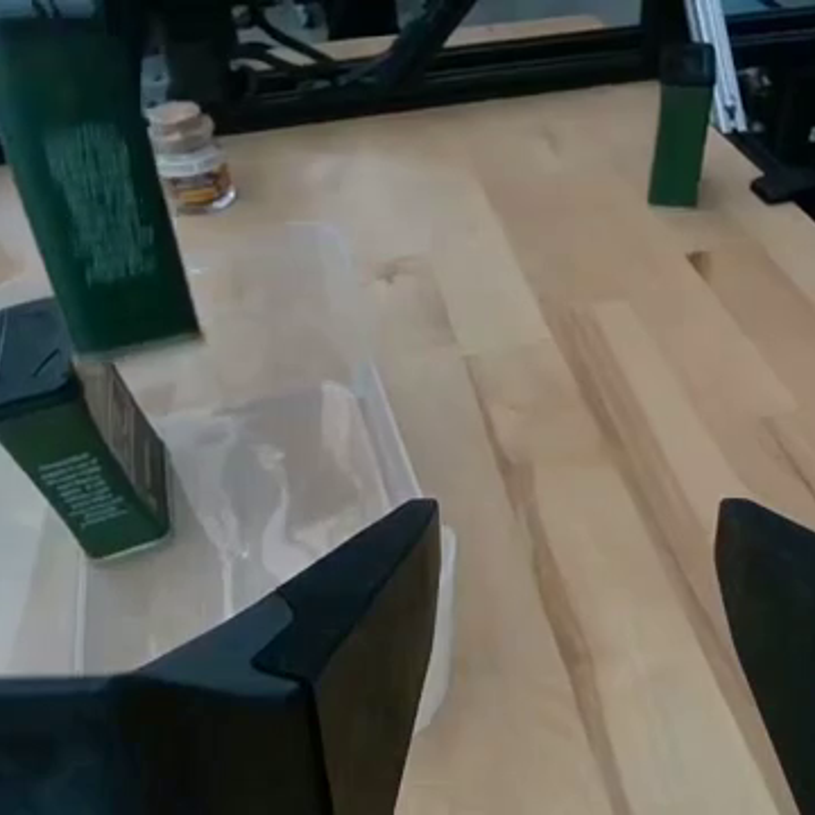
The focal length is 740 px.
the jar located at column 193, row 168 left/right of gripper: left
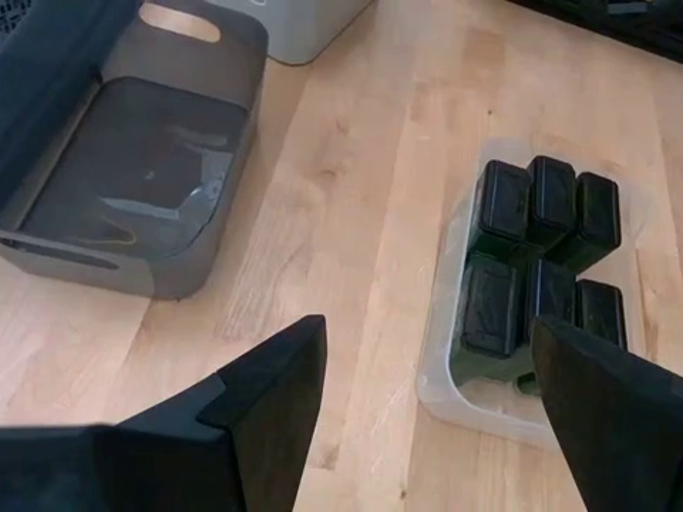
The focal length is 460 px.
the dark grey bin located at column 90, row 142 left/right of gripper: left
